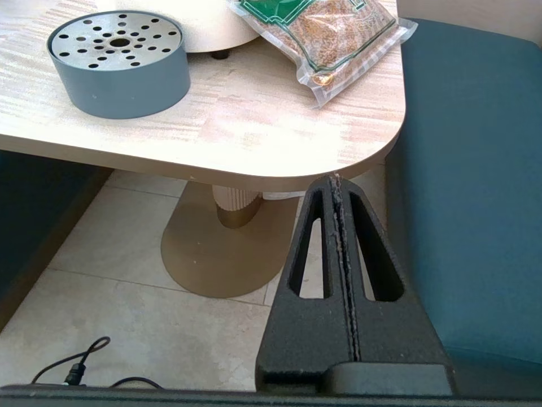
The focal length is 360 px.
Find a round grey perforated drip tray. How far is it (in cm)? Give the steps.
Pixel: (116, 48)
Edges: (60, 75), (184, 52)
Span in the image = sqrt((184 - 60)**2 + (75 - 52)**2) = 126 px
True span ~ 11.3 cm
Depth = focal length * true span / span in the image = 360 * 11.3 / 126 = 32.3 cm
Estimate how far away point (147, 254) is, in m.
1.047
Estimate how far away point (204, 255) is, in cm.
106.2
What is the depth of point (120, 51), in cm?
34.2
